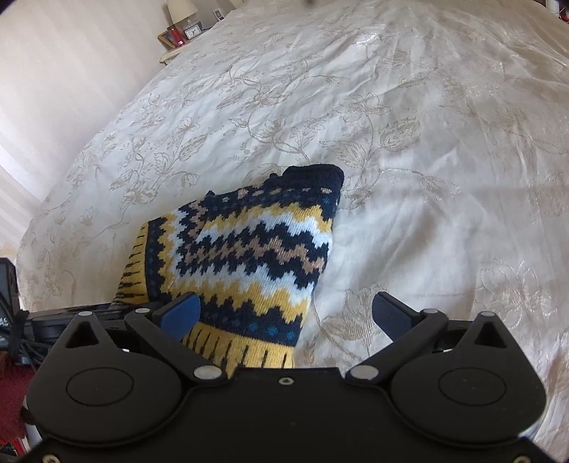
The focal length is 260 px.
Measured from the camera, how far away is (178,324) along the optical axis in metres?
0.103

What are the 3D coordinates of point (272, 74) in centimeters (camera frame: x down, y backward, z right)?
(-32.6, -47.1, -3.2)

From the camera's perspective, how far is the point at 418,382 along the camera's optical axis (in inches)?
1.89

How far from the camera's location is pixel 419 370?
2.05 inches

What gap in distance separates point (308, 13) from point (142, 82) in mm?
1289

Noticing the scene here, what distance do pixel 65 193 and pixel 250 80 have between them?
1.885 ft

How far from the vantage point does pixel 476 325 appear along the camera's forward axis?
67 mm

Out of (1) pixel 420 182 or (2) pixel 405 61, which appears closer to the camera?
(1) pixel 420 182

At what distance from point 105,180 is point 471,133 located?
2.184ft

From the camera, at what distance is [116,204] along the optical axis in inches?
16.05

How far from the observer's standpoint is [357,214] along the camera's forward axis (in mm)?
226

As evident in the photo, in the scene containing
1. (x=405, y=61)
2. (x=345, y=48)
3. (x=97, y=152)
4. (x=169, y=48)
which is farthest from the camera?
(x=169, y=48)

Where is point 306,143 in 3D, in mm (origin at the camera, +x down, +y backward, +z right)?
(-115, -320, 23)

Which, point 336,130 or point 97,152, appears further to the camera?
point 97,152

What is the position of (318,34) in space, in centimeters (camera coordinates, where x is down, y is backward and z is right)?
(-52.4, -54.4, 8.0)

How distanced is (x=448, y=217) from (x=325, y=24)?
2.287ft

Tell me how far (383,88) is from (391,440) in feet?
1.352

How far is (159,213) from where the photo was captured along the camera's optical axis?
0.355 meters

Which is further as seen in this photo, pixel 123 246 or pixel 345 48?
pixel 345 48

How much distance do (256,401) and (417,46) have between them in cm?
60.4

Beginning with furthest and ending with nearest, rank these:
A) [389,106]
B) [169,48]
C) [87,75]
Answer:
[169,48] > [87,75] > [389,106]

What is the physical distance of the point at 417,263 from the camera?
0.184 meters

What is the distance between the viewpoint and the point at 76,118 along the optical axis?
1042mm
